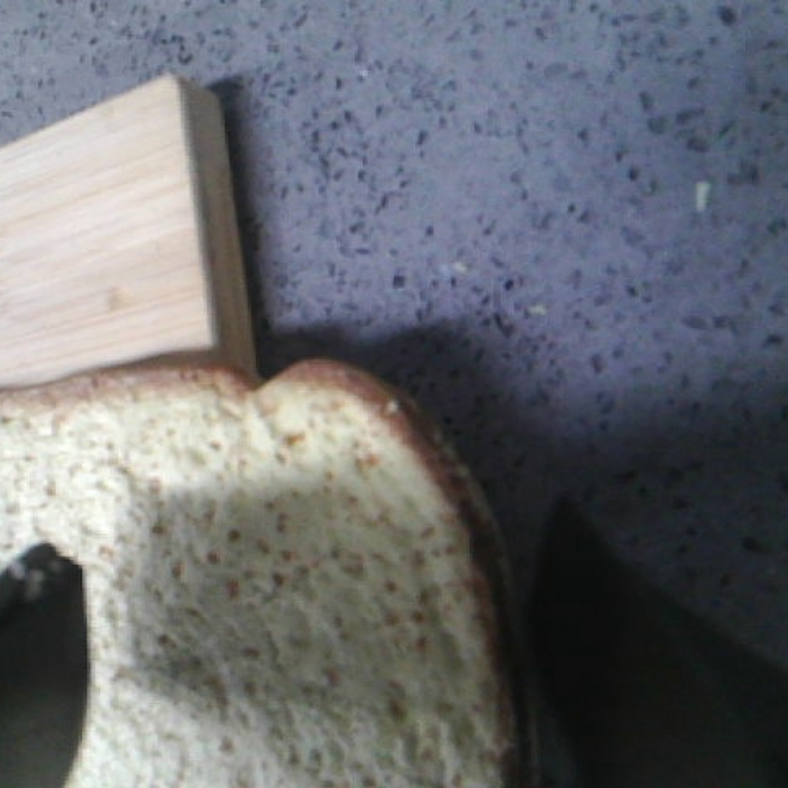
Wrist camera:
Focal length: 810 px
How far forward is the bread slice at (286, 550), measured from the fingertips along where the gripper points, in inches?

~0.5 inches

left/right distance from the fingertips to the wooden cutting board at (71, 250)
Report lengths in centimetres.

5.0 centimetres left

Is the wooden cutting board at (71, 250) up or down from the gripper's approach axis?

up

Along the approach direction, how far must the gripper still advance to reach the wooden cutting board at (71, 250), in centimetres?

~7.4 centimetres

